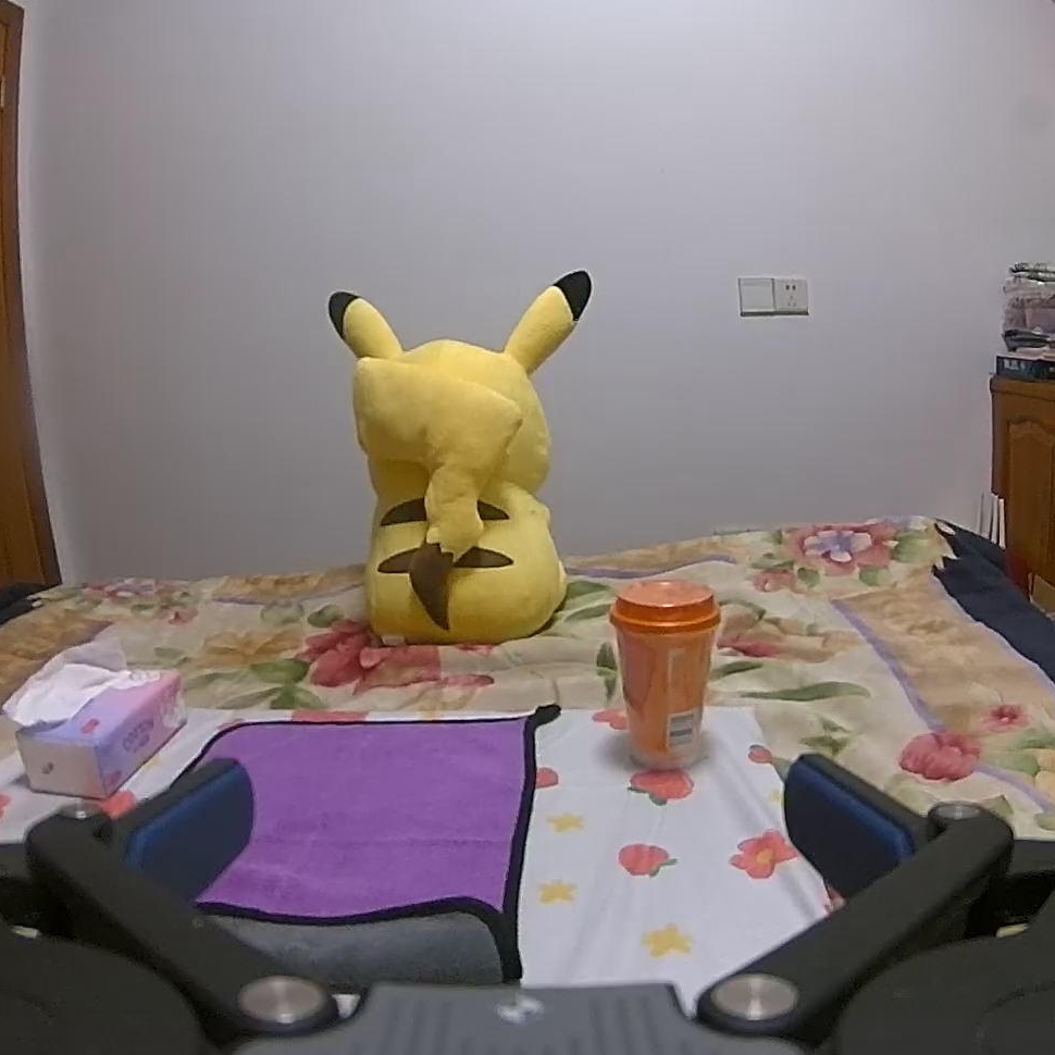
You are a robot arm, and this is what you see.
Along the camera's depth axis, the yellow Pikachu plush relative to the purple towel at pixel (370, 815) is farther.
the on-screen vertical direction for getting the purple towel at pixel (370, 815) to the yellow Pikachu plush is up
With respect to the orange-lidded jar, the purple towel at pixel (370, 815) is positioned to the left in the frame.
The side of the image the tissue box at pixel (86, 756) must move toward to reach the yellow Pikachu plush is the right.
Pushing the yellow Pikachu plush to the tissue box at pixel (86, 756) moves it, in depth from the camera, closer
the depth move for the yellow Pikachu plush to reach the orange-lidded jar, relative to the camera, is closer
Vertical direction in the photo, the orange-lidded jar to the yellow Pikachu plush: up.
